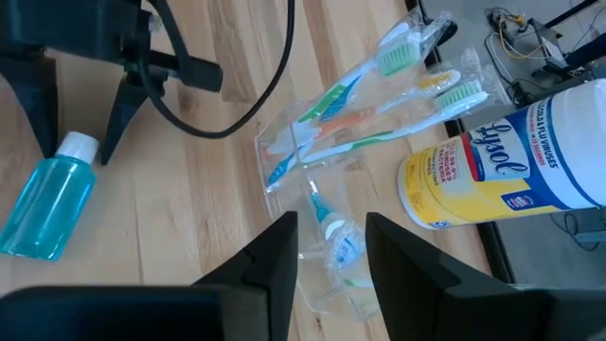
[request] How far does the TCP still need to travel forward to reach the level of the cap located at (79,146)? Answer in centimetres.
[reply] Projected onto the approach axis, the distance from the fingertips to the cap located at (79,146) comes to 12.0 cm.
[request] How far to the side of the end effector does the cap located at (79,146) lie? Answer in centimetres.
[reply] Laterally, the cap located at (79,146) lies away from the gripper tips by 17.5 cm left.
